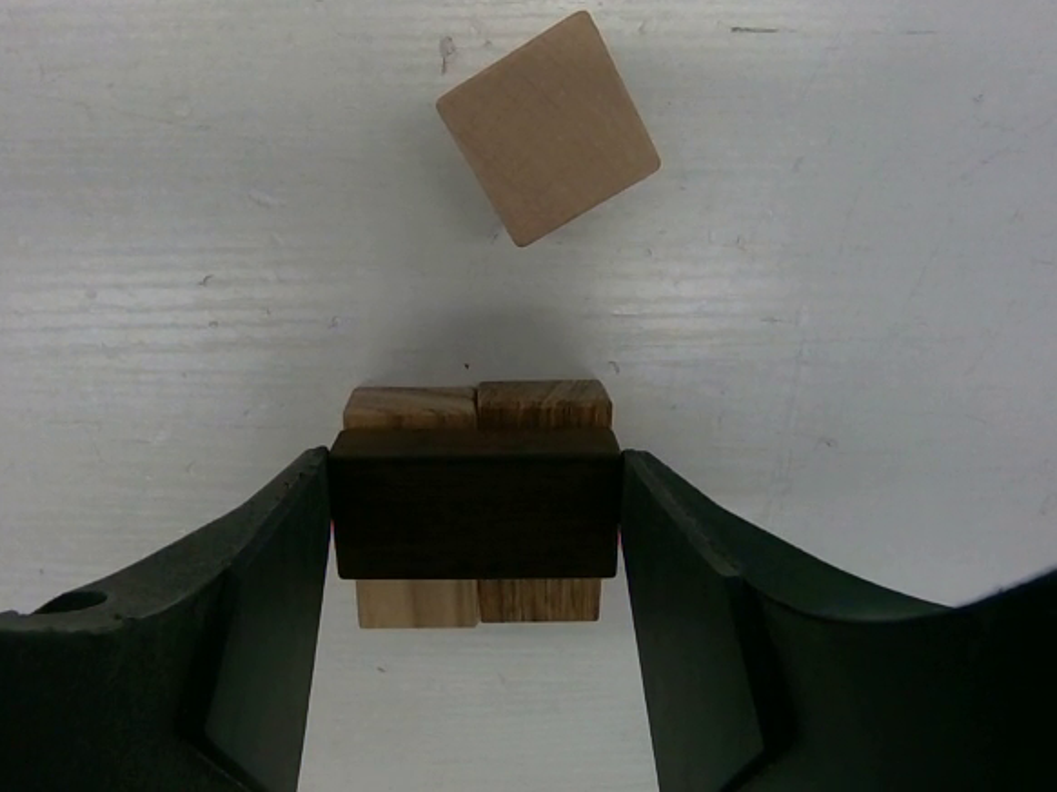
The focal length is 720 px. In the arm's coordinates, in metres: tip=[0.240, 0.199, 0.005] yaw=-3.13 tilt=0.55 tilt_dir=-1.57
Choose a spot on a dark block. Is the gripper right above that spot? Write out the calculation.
Dark block: at (476, 502)
Where the gripper would land: (483, 453)
Gap right in the picture ≈ -0.001 m
Gap up in the picture ≈ -0.007 m
Picture right, in the arm's axes = (cos(yaw), sin(yaw)) = (cos(-3.13), sin(-3.13)) = (-1.000, -0.012)
Picture up, in the arm's axes = (-sin(yaw), cos(yaw)) = (0.012, -1.000)
Move = gap right · picture right + gap up · picture up = -0.001 · (-1.000, -0.012) + (-0.007) · (0.012, -1.000) = (0.001, 0.007) m
New position = tip + move = (0.240, 0.199) + (0.001, 0.007) = (0.241, 0.206) m
Distance to move = √(0.001² + 0.007²) = 0.007 m
Lined up (within 0.02 m)? 0.007 < 0.02, so yes
